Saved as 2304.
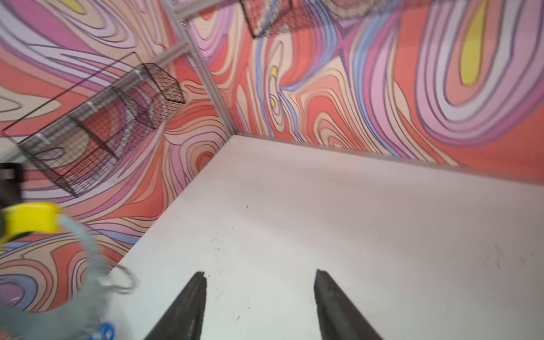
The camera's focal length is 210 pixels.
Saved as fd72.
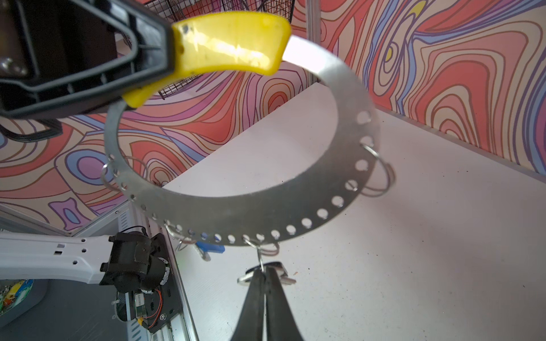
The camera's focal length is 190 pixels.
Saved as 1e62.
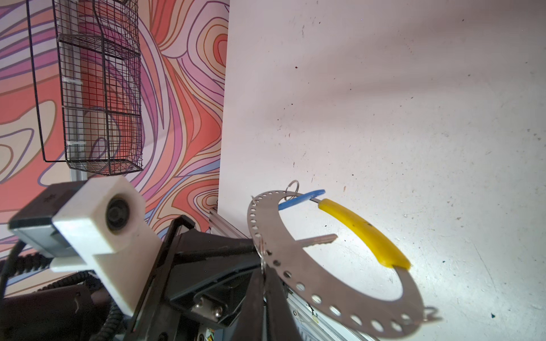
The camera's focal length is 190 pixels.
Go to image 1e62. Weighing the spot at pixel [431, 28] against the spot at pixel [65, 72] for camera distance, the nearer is the spot at pixel [431, 28].
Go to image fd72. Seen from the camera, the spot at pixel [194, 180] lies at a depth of 0.610 m.
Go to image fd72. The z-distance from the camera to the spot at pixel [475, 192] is 0.396 m.
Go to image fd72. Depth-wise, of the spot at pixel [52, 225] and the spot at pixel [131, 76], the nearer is the spot at pixel [131, 76].
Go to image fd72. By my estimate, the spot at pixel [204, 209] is 0.099 m from the camera.
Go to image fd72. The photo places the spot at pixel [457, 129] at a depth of 0.487 m.
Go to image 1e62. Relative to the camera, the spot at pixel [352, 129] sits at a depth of 0.335 m.
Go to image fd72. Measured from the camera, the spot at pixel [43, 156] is 0.465 m away.
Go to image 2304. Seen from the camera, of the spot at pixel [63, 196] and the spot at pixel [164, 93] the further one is the spot at pixel [164, 93].
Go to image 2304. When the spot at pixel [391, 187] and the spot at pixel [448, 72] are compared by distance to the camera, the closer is the spot at pixel [448, 72].
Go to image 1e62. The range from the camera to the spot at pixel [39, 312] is 0.134 m.
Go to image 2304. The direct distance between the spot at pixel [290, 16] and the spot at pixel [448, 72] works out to 0.359 m.
